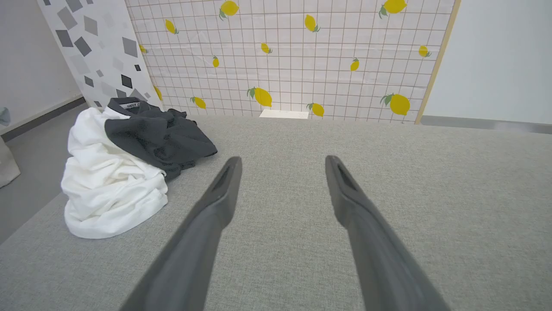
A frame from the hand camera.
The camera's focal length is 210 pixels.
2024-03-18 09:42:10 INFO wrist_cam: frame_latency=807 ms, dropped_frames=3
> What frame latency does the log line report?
The log line reports a frame latency of 807 ms.
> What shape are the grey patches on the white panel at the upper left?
They are four-sided, like tilted squares or diamonds.
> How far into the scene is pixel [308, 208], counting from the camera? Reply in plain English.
The estimated depth of pixel [308, 208] from the camera is 0.263 meters.
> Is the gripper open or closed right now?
It's open.
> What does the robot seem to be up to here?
It seems to be handling cloth, perhaps about to pick up or sort the crumpled pieces on the left.
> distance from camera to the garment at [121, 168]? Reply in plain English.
The garment at [121, 168] has a depth from the camera of 0.271 meters.
